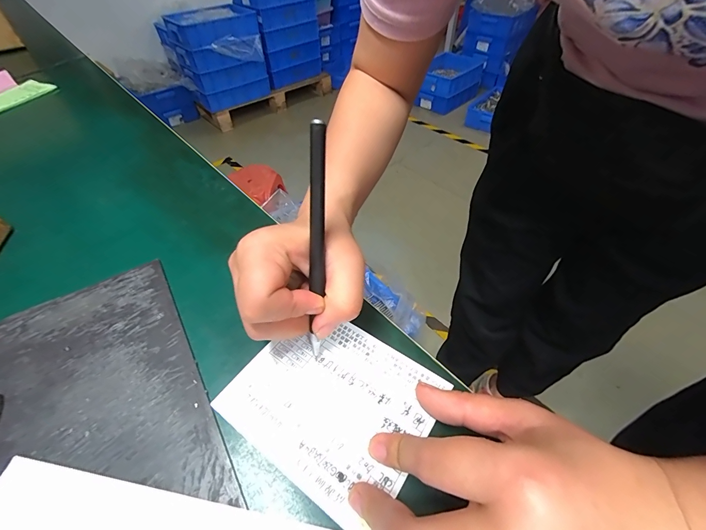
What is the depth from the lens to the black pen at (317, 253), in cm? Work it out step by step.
Opposite edges: (318, 119), (315, 357)
True size across the view ≈ 13.8 cm
Size in the image = √((318 - 315)² + (357 - 119)²) = 238 px
Focal length ≈ 330 px
Distance from the camera = focal length × true size / size in the image = 330 × 13.8 / 238 = 19.1 cm
